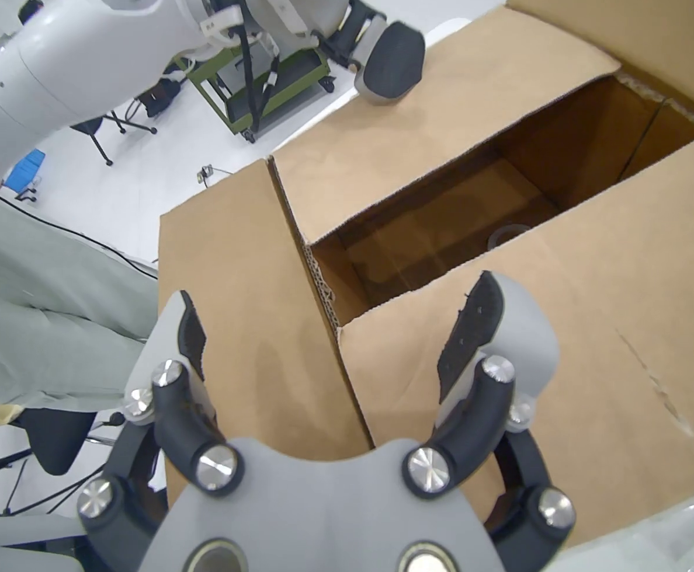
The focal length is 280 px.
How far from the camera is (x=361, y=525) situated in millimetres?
51

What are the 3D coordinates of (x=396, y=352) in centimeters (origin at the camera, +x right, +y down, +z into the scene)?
(2.5, 3.5, 15.0)

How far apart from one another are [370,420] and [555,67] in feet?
0.80

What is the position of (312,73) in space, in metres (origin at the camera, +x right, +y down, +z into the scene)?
(-0.181, -1.099, 1.361)

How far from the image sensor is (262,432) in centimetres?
15.2

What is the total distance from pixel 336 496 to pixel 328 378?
0.10m

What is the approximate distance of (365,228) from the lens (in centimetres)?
35.4

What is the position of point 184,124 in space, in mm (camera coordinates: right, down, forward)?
(-1255, -1243, 1984)

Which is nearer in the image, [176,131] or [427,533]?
[427,533]

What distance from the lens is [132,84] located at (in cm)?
23.2

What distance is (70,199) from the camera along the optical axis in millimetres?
2219

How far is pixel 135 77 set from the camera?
22.8cm

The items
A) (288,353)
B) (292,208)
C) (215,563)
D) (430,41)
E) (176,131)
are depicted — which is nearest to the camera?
(215,563)

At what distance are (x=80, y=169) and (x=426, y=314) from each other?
11.866 ft

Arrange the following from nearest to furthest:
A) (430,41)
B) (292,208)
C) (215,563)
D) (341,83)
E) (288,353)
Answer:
1. (215,563)
2. (288,353)
3. (292,208)
4. (430,41)
5. (341,83)

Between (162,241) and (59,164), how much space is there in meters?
4.04

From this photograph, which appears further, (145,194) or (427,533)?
(145,194)

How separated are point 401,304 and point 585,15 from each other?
0.23 meters

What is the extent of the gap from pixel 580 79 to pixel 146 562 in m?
0.28

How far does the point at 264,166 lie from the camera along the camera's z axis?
0.799 ft

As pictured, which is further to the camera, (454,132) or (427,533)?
(454,132)

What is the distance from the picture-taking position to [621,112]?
0.16 metres

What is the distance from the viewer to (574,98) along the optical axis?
0.622 feet
